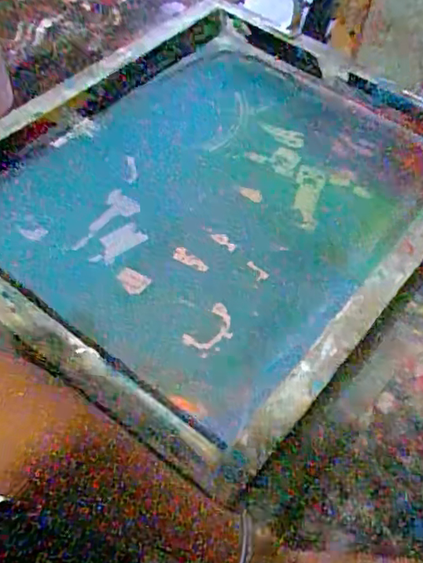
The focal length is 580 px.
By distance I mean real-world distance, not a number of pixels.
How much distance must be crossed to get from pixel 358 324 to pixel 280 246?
0.437 feet

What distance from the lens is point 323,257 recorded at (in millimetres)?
598

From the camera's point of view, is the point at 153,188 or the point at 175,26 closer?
the point at 153,188

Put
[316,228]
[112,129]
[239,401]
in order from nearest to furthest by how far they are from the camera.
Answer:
[239,401]
[316,228]
[112,129]

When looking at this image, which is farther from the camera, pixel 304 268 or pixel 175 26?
pixel 175 26

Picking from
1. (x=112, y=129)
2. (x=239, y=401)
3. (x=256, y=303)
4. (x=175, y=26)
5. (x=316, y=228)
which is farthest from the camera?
(x=175, y=26)

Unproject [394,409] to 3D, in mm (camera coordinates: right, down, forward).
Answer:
(159, 112, 504)

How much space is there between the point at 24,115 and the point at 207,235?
0.254 meters

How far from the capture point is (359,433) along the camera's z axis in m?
0.482

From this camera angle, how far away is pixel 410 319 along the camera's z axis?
0.560 meters

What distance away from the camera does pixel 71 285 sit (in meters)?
0.558

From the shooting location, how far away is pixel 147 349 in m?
0.526

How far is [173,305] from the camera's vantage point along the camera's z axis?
0.559m

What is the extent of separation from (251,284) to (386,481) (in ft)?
0.722

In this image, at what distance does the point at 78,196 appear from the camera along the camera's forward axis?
2.078 feet

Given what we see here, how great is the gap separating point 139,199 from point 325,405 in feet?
0.995

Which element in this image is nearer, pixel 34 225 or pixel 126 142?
pixel 34 225

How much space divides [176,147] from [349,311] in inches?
11.88

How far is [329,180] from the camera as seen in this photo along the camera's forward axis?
2.212 ft

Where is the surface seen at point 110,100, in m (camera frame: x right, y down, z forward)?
(-0.121, -0.216, 0.695)

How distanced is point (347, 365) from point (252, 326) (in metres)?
0.098

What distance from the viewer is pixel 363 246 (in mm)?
594

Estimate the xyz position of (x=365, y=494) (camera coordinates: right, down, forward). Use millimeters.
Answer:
(122, 170, 460)
